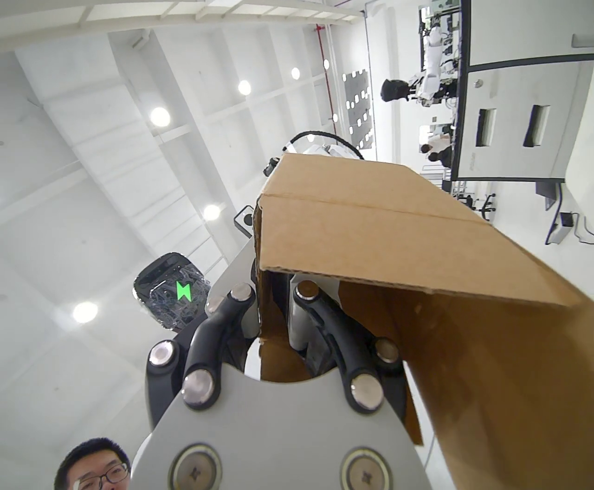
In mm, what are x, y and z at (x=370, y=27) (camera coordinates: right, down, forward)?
(2447, -6172, 6006)

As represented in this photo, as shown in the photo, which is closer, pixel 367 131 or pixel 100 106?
pixel 100 106

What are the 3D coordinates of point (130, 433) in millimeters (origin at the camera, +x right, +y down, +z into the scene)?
(-2508, 3117, 3361)

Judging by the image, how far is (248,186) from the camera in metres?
5.167

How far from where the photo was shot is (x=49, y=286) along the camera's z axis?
8.529 ft

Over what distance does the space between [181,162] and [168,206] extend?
3.286ft

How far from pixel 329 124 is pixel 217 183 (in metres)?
5.520

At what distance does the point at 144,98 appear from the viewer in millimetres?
3528

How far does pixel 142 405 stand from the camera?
3492mm

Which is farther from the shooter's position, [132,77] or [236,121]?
[236,121]

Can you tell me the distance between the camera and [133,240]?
3.319 m

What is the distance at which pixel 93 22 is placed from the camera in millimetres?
2514

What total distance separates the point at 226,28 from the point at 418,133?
21.558ft

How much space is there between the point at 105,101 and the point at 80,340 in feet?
10.501

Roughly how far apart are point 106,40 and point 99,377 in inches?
183.46

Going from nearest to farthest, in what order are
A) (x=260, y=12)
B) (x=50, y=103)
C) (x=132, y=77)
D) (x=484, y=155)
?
(x=484, y=155)
(x=50, y=103)
(x=132, y=77)
(x=260, y=12)

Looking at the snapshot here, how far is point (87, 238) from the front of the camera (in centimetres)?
288.8

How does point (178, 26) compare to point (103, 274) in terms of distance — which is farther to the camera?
point (178, 26)

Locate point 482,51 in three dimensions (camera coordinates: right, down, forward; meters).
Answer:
(0.529, -0.505, 0.527)

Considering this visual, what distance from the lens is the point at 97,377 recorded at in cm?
302.4

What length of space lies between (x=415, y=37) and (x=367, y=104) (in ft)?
7.480

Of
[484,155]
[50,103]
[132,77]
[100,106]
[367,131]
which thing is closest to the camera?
[484,155]

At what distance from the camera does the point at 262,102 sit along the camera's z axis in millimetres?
5400
